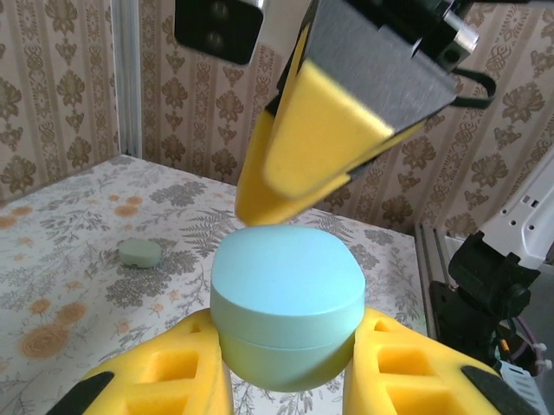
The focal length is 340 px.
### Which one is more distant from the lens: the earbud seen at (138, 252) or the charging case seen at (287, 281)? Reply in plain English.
From the camera's viewpoint, the farther of the earbud seen at (138, 252) and the charging case seen at (287, 281) is the earbud.

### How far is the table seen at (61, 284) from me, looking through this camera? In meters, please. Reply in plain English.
From the lens, the table seen at (61, 284) is about 0.437 metres away.

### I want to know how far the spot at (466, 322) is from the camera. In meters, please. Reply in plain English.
The camera's distance to the spot at (466, 322) comes out to 0.451 metres.

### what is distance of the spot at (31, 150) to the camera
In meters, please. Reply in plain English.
The range from the camera to the spot at (31, 150) is 0.628 metres.

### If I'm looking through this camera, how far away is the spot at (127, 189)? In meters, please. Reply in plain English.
The spot at (127, 189) sits 0.678 metres from the camera.

